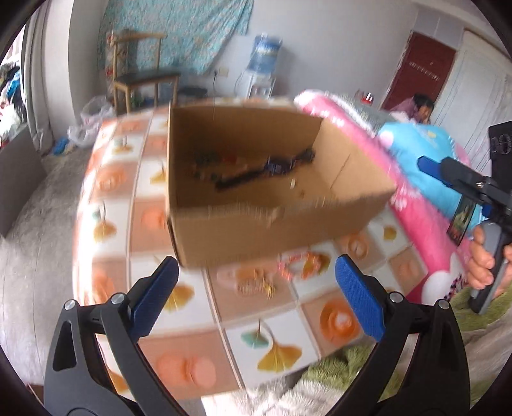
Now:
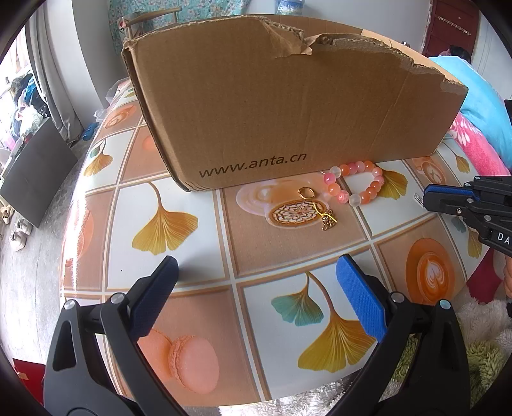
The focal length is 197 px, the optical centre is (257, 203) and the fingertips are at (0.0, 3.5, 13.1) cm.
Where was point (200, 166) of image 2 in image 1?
[197, 260]
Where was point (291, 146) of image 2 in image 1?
[252, 249]
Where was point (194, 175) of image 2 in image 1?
[192, 263]
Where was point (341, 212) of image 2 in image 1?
[280, 286]
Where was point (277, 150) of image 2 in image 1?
[243, 251]
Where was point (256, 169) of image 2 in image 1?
[229, 258]
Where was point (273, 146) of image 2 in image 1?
[242, 251]
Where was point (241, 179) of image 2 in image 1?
[220, 264]
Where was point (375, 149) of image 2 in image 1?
[312, 238]
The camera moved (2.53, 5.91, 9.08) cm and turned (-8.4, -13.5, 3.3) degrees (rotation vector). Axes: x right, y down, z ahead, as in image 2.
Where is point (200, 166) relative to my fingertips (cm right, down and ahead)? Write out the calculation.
Same point in image 1: (197, 260)
Lens distortion: too large to triangulate
Estimated depth ≈ 12.3 cm
Right of the camera ≈ -3.7 cm
Down from the camera ≈ -2.4 cm
From the fingertips = (right, down, depth) - fingertips = (-3.7, -2.4, 12.3) - (0.0, 3.5, 13.1) = (-3.7, -5.9, -0.8) cm
Would closing now pinch that exact spot? no
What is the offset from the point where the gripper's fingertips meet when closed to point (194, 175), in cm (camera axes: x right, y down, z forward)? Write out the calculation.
Same point in image 1: (192, 263)
Lens distortion: too large to triangulate
Estimated depth ≈ 12.8 cm
Right of the camera ≈ -4.3 cm
Down from the camera ≈ -1.9 cm
From the fingertips = (right, down, depth) - fingertips = (-4.3, -1.9, 12.8) - (0.0, 3.5, 13.1) = (-4.3, -5.4, -0.3) cm
Would closing now pinch that exact spot? no
